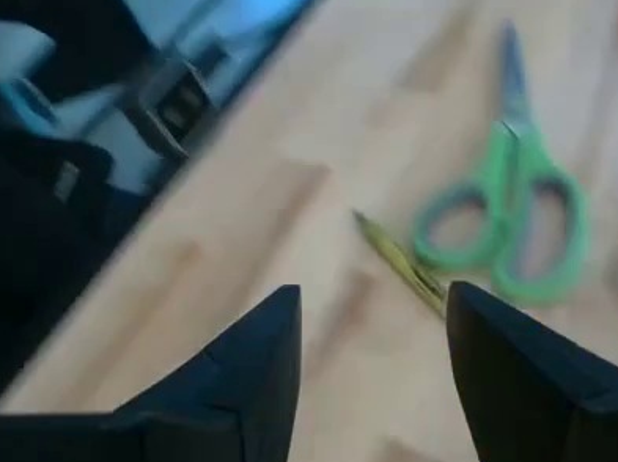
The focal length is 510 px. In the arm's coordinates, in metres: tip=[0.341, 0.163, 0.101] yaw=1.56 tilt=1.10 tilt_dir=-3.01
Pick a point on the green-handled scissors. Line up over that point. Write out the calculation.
Green-handled scissors: pixel (508, 227)
Going straight down, the gripper lands at: (435, 452)
Offset right in the picture ≈ 0.047 m
Offset up in the picture ≈ 0.091 m
Picture right, in the arm's axes = (cos(yaw), sin(yaw)) = (cos(1.56), sin(1.56)) = (0.011, 1.000)
Picture up, in the arm's axes = (-sin(yaw), cos(yaw)) = (-1.000, 0.011)
Move = offset right × picture right + offset up × picture up = 0.047 × (0.011, 1.000) + 0.091 × (-1.000, 0.011) = (-0.090, 0.048) m
Goal = tip + move = (0.341, 0.163) + (-0.090, 0.048) = (0.251, 0.211) m
Distance to move = √((-0.090)² + 0.048²) = 0.102 m
Already lined up (within 0.02 m)? 0.102 ≥ 0.02, so no
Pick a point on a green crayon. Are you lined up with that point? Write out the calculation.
Green crayon: pixel (404, 264)
Going straight down, the gripper lands at: (435, 452)
Offset right in the picture ≈ -0.002 m
Offset up in the picture ≈ 0.079 m
Picture right, in the arm's axes = (cos(yaw), sin(yaw)) = (cos(1.56), sin(1.56)) = (0.011, 1.000)
Picture up, in the arm's axes = (-sin(yaw), cos(yaw)) = (-1.000, 0.011)
Move = offset right × picture right + offset up × picture up = -0.002 × (0.011, 1.000) + 0.079 × (-1.000, 0.011) = (-0.079, -0.001) m
Goal = tip + move = (0.341, 0.163) + (-0.079, -0.001) = (0.262, 0.162) m
Distance to move = √((-0.079)² + (-0.001)²) = 0.079 m
Lined up (within 0.02 m)? 0.079 ≥ 0.02, so no
